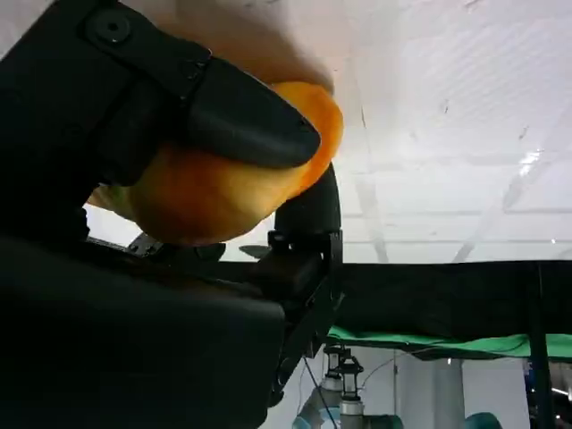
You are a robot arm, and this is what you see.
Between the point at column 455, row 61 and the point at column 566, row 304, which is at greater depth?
point at column 566, row 304
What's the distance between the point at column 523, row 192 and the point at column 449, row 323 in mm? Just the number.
519
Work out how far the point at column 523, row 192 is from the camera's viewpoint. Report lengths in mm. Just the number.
209
